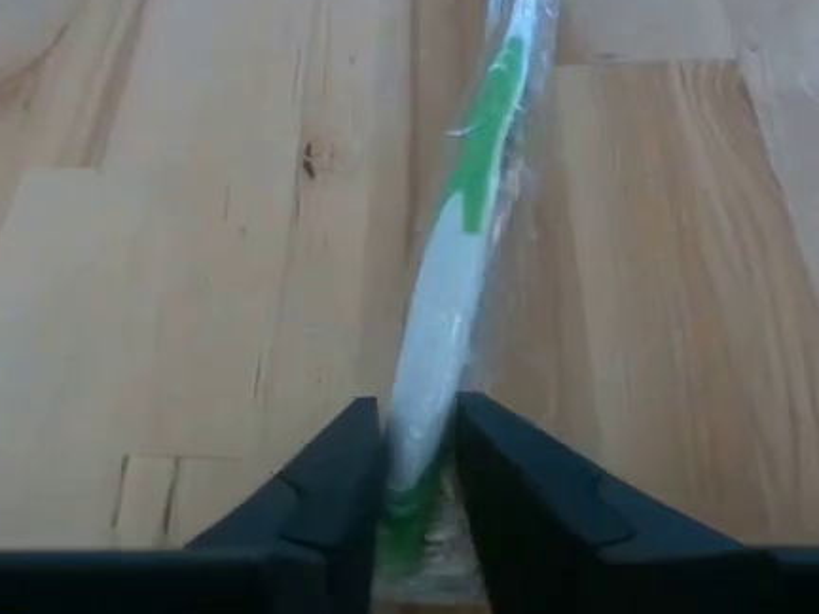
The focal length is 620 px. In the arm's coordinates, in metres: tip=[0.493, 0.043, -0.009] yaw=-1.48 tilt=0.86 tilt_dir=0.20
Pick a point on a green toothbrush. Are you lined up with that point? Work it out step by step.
Green toothbrush: pixel (463, 243)
Going straight down, the gripper lands at: (424, 412)
Gap right in the image ≈ 0.009 m
Gap up in the image ≈ 0.033 m
Image right, in the arm's axes = (cos(yaw), sin(yaw)) = (cos(-1.48), sin(-1.48)) = (0.091, -0.996)
Image up, in the arm's axes = (-sin(yaw), cos(yaw)) = (0.996, 0.091)
Move = gap right × image right + gap up × image up = 0.009 × (0.091, -0.996) + 0.033 × (0.996, 0.091) = (0.034, -0.006) m
Target = tip + move = (0.493, 0.043) + (0.034, -0.006) = (0.527, 0.037) m
Distance to move = √(0.034² + (-0.006)²) = 0.035 m
Lined up (within 0.02 m)? 0.035 ≥ 0.02, so no
